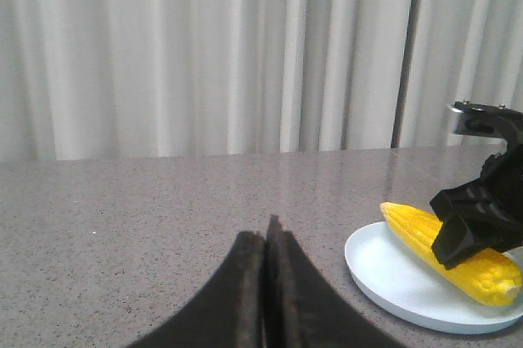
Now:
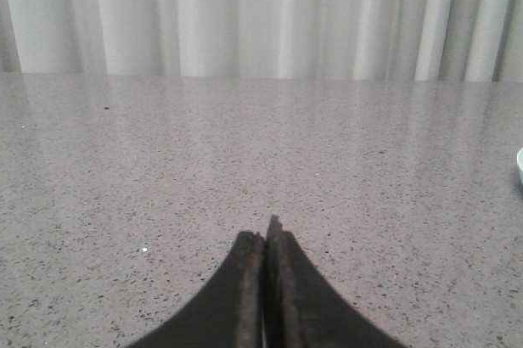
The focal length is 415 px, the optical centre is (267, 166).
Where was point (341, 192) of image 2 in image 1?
hidden
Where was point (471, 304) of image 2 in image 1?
out of view
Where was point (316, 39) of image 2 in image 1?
[191, 120]
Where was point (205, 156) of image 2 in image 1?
[89, 269]
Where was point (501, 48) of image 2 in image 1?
[344, 123]
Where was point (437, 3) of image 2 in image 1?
[291, 91]
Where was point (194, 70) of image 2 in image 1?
[72, 153]
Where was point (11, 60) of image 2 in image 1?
out of view
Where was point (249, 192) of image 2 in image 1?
[132, 309]
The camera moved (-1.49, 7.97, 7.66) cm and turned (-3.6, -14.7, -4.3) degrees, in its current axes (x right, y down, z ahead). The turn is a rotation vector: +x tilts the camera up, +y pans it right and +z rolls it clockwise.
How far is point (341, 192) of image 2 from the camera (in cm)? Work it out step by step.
In image 1: hidden, so can't triangulate
Estimated depth ≈ 33.5 cm
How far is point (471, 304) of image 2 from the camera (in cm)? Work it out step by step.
In image 1: out of view, so can't triangulate
Estimated depth ≈ 21.9 cm
